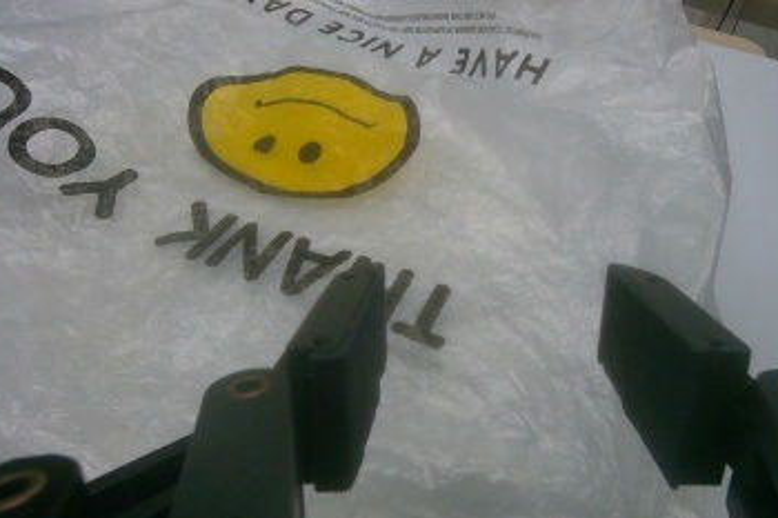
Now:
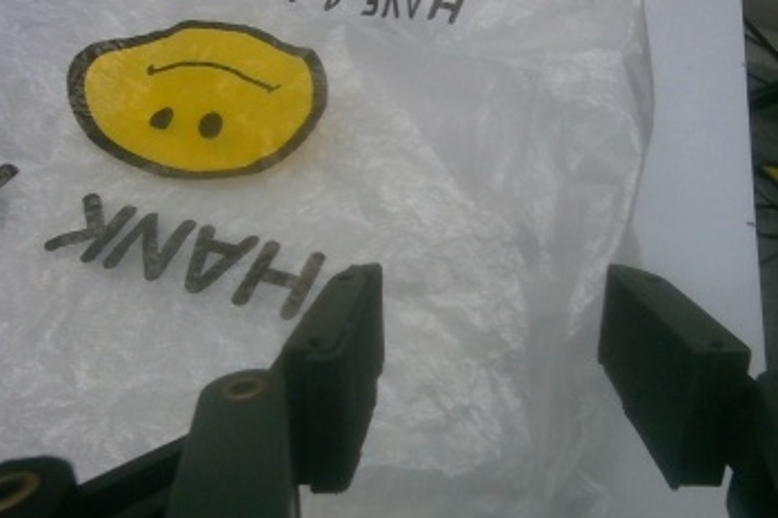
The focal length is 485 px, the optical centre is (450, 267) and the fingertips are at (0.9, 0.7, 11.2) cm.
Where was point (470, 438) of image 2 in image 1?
[556, 454]
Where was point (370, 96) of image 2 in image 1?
[459, 139]
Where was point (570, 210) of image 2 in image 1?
[654, 247]
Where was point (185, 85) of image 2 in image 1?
[288, 118]
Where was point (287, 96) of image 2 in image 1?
[383, 133]
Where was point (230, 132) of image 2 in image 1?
[327, 159]
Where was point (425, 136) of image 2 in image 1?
[512, 176]
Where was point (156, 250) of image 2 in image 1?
[255, 254]
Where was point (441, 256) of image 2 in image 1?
[524, 283]
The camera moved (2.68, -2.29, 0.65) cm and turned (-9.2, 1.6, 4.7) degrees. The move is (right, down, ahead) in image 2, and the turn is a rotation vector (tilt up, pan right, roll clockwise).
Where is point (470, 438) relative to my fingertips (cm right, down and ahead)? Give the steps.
Match in image 1: (556, 454)
Lens distortion: small
Without the rotation = (556, 454) rotated by (9.2, -1.6, -4.7) degrees = (549, 360)
Parallax in x = 549 - 470 = 79 px
Pixels from centre = 549 - 450 = 99 px
Depth = (focal length * move right - pixels from centre * move ahead) / parallax = (485 * 2.68 - 99 * 0.65) / 79 = (1299.8 - 64.35) / 79 = 1235.45 / 79 = 15.6 cm
Right of the camera = (x - centre x) * depth / focal length = (470 - 450) * 15.6 / 485 = 0.6 cm
Down from the camera = (y - centre y) * depth / focal length = (438 - 267) * 15.6 / 485 = 5.5 cm
From the fingertips = (right, down, depth) - fingertips = (0.6, 5.5, 15.6) - (0.9, 0.7, 11.2) = (-0.3, 4.8, 4.4) cm
Is that point where the fingertips would close? no
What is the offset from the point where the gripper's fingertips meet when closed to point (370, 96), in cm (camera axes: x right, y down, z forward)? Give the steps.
Match in image 1: (459, 139)
Lens distortion: small
Without the rotation = (459, 139) rotated by (9.2, -1.6, -4.7) degrees = (431, 52)
Parallax in x = 431 - 370 = 61 px
Pixels from centre = 431 - 450 = -19 px
Depth = (focal length * move right - pixels from centre * move ahead) / parallax = (485 * 2.68 - (-19) * 0.65) / 61 = (1299.8 - (-12.35)) / 61 = 1312.15 / 61 = 21.5 cm
Right of the camera = (x - centre x) * depth / focal length = (370 - 450) * 21.5 / 485 = -3.5 cm
Down from the camera = (y - centre y) * depth / focal length = (96 - 267) * 21.5 / 485 = -7.6 cm
From the fingertips = (right, down, depth) - fingertips = (-3.5, -7.6, 21.5) - (0.9, 0.7, 11.2) = (-4.4, -8.3, 10.3) cm
Is that point where the fingertips would close? no
